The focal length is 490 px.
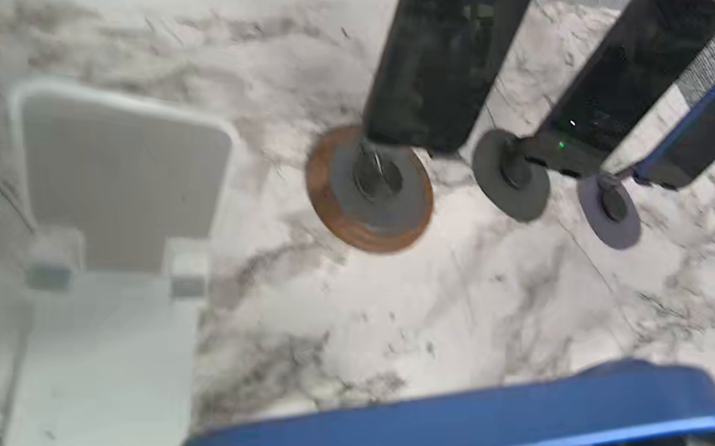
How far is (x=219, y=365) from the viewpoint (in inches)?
10.63

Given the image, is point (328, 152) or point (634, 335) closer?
point (328, 152)

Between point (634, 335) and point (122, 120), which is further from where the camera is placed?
point (634, 335)

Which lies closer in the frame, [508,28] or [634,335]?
[508,28]

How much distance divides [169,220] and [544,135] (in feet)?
0.816

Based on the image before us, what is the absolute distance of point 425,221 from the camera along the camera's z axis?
349mm

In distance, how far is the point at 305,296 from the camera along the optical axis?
302mm

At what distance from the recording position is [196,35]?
0.345 m

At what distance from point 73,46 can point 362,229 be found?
0.628 ft

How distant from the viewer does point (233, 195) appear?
0.310 meters

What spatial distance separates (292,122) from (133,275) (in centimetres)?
13.7

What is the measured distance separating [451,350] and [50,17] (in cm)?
30.2

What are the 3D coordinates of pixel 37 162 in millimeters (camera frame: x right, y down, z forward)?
(-105, -19, 186)

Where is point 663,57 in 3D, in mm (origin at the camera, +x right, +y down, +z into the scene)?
(205, -104, 295)

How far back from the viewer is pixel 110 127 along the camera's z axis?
177mm

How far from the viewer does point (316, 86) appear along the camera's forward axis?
0.367 m

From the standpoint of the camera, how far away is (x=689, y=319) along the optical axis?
431 millimetres

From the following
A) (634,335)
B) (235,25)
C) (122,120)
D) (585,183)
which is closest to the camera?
(122,120)

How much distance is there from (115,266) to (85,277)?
0.108 ft

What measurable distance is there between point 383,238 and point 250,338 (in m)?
0.102

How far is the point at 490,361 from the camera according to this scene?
0.330 m

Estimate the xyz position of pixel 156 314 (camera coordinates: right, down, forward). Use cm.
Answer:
(-9.6, 4.2, 26.2)

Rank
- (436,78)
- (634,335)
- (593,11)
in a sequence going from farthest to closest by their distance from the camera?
(593,11) > (634,335) > (436,78)
